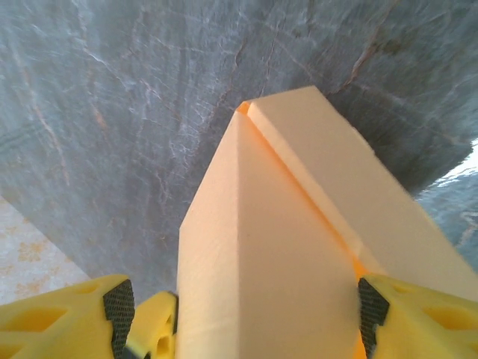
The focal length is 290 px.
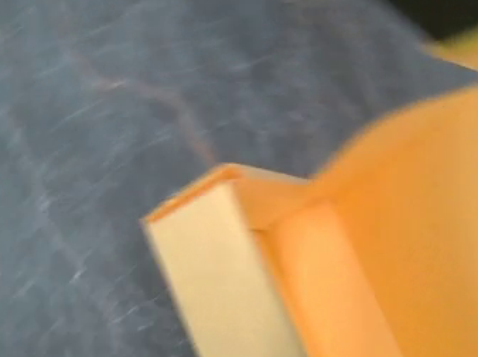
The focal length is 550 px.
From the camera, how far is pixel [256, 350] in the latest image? 17.2 cm.
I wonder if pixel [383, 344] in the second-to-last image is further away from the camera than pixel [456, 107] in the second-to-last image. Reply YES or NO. NO.
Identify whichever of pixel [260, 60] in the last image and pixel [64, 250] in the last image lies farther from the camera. Pixel [260, 60] in the last image.
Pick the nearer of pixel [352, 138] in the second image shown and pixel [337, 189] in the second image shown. Pixel [337, 189] in the second image shown.
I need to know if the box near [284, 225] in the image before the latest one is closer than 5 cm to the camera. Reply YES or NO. NO.
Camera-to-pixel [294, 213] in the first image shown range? 10.1 cm.
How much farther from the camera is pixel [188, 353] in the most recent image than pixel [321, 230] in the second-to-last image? 15.8 cm.
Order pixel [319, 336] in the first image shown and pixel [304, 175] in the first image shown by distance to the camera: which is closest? Pixel [319, 336] in the first image shown.
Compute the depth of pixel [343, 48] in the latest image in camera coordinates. 32.9 cm.
